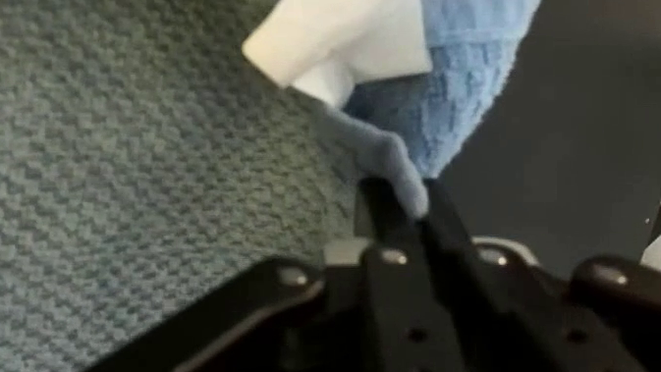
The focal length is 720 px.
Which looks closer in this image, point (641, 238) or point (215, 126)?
point (215, 126)

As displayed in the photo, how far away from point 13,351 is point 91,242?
0.094 ft

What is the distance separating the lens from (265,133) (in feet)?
0.60

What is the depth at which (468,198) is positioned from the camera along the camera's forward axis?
13.07 inches

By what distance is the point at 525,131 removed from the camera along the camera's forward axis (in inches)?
14.14

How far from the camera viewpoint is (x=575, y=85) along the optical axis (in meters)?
0.39

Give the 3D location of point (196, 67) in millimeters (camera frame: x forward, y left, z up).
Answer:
(163, 31, 27)

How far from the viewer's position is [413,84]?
6.91 inches

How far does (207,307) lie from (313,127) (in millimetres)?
86

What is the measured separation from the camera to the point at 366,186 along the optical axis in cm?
16.5

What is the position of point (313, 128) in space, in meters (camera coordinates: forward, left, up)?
(0.188, 0.005, 0.015)

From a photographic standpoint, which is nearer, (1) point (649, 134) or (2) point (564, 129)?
(2) point (564, 129)

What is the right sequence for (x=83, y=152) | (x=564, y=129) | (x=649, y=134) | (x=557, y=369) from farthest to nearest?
(x=649, y=134)
(x=564, y=129)
(x=83, y=152)
(x=557, y=369)

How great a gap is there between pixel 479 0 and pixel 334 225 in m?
0.07

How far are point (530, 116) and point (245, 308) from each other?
0.28 metres

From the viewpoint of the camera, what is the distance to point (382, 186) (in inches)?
6.46

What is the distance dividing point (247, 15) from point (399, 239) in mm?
64

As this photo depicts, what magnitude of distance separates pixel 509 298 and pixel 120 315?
99 mm

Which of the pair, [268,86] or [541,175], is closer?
[268,86]

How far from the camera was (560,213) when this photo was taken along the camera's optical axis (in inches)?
17.10

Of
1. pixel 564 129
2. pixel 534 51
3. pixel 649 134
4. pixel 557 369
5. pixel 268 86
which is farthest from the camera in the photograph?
pixel 649 134

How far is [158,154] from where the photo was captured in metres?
0.16

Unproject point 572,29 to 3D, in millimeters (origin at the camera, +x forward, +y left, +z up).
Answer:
(367, -120, 78)
